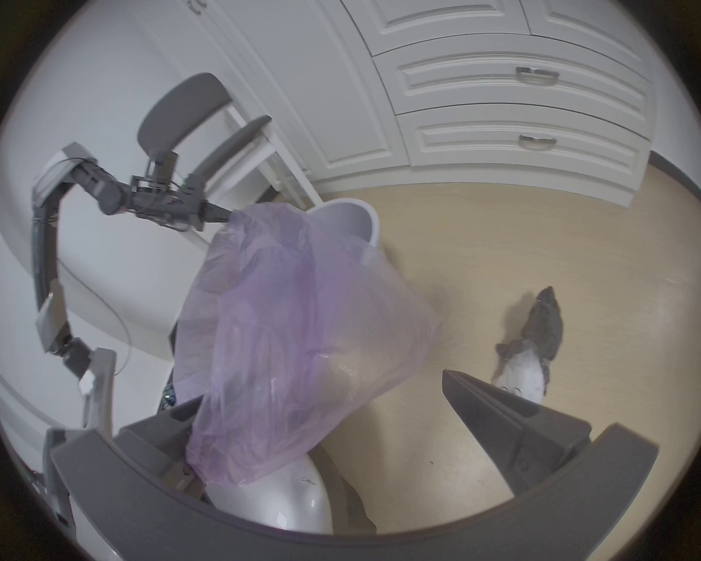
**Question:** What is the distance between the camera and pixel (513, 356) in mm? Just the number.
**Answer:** 241

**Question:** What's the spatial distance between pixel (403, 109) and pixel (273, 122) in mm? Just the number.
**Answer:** 518

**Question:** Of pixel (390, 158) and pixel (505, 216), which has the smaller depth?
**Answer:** pixel (505, 216)

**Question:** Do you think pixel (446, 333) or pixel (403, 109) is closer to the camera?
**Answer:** pixel (446, 333)

